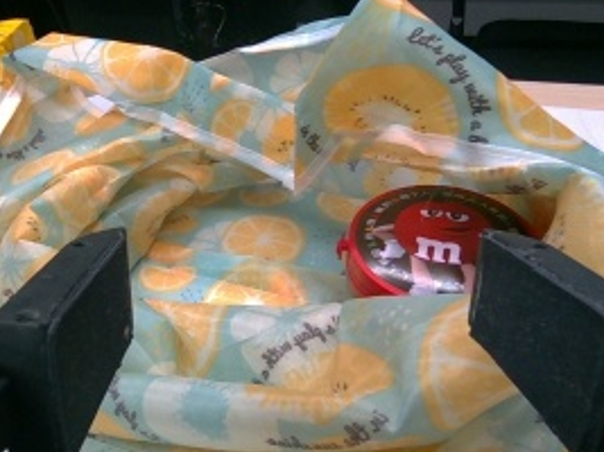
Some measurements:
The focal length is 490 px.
Q: Depth reading at the spot at [469, 44]? No need to be exact. Use a full sentence.
A: In camera coordinates, the spot at [469, 44] has a depth of 1.08 meters.
Q: Measured from the camera, is the red tin near [435, 242] farther than the spot at [399, 385]? Write 1 for yes and 0 for no.
A: 1
Q: How far off is the spot at [333, 435] from whoever took this picture? No need to be exact. Use a full sentence.
A: The camera depth at the spot at [333, 435] is 0.13 meters.
Q: In this photo, does the spot at [589, 272] lie less than 0.03 meters from the point the shot was taken from? Write 1 for yes and 0 for no.
A: 0
Q: what is distance of the spot at [159, 200] to the camera
No need to be exact. Use a full sentence.
A: Along the camera's viewing axis, the spot at [159, 200] is 0.27 meters out.
Q: What's the depth of the spot at [195, 450] in this frame? No need to be exact. Use a full sentence.
A: The spot at [195, 450] appears at a camera distance of 0.16 meters.
Q: What's the depth of the spot at [229, 75] in this frame? No need to be exact. Use a full sentence.
A: The camera sees the spot at [229, 75] at a depth of 0.25 meters.
Q: How far does the red tin near [435, 242] sit from the spot at [589, 272]? No need to be exact. Use a full sentence.
A: The Euclidean distance from the spot at [589, 272] to the red tin near [435, 242] measures 0.09 meters.
